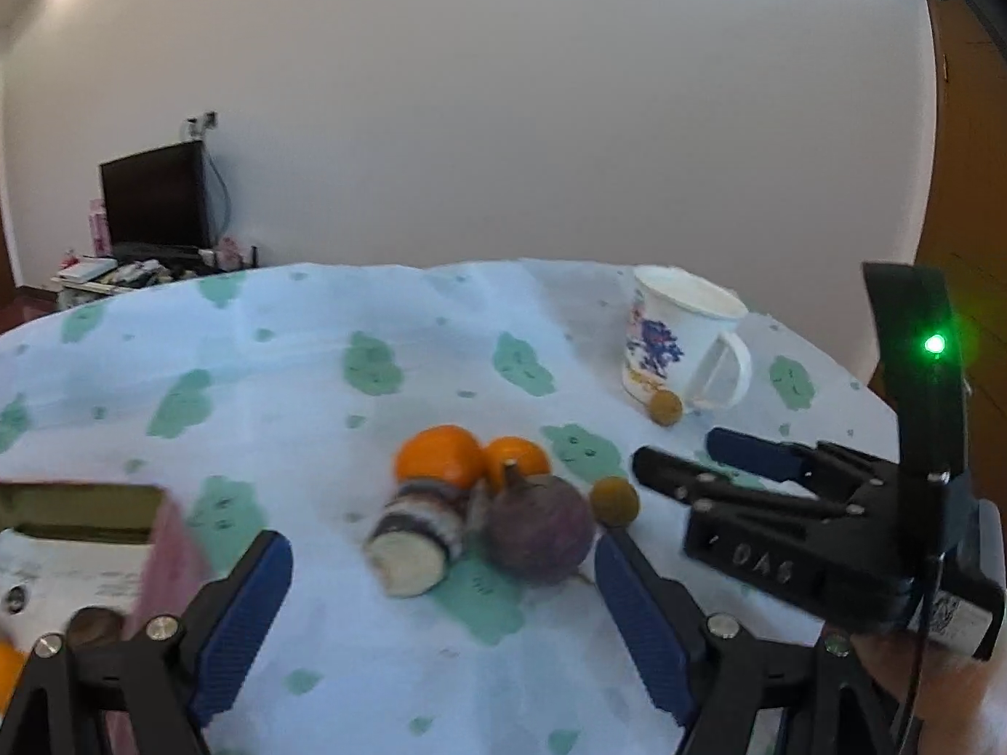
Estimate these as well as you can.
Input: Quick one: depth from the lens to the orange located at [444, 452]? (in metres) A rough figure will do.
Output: 0.21 m or so.
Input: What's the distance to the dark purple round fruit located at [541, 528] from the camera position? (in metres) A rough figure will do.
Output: About 0.18 m from the camera.
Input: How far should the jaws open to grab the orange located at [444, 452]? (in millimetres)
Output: Around 41 mm, I'd say.
